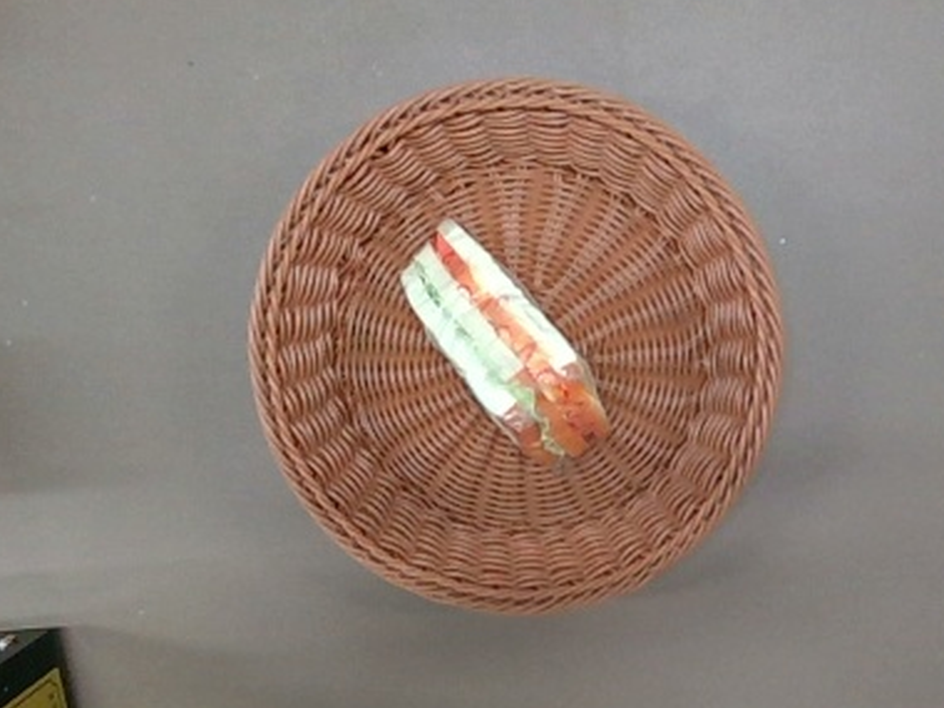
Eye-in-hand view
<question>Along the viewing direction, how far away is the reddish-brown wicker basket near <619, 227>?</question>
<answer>Around 559 millimetres</answer>
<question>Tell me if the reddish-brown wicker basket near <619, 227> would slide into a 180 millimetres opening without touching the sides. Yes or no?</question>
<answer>No</answer>
